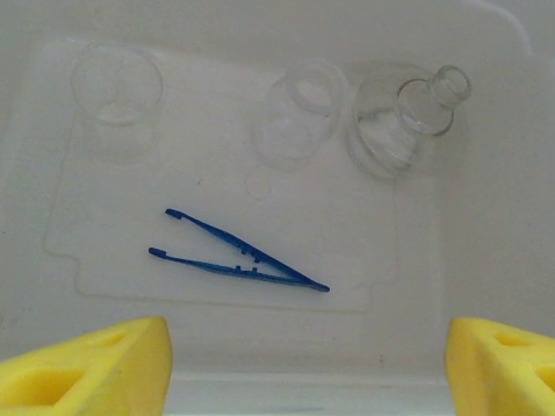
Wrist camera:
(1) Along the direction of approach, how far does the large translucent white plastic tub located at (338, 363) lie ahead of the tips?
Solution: 12.6 centimetres
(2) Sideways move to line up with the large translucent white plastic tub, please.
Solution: 2.0 centimetres right
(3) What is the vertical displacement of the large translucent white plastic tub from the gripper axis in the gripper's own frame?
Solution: 15.0 centimetres down
